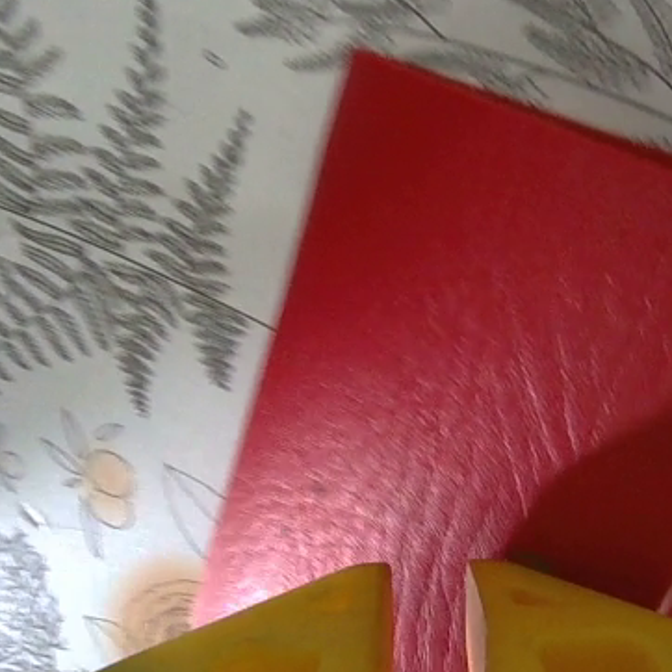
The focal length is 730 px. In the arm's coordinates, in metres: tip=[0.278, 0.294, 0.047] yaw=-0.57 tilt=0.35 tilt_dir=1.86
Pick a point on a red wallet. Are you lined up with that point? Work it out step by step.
Red wallet: pixel (570, 349)
Spot straight below the gripper: (471, 505)
Error right in the picture ~ 0.016 m
Error up in the picture ~ 0.027 m
Picture right, in the arm's axes = (cos(yaw), sin(yaw)) = (cos(-0.57), sin(-0.57)) = (0.842, -0.540)
Picture up, in the arm's axes = (-sin(yaw), cos(yaw)) = (0.540, 0.842)
Move = error right * picture right + error up * picture up = 0.016 * (0.842, -0.540) + 0.027 * (0.540, 0.842) = (0.028, 0.014) m
Target = tip + move = (0.278, 0.294) + (0.028, 0.014) = (0.306, 0.308) m
Length of the move = sqrt(0.028**2 + 0.014**2) = 0.031 m
Lined up (within 0.02 m)? 0.031 >= 0.02, so no
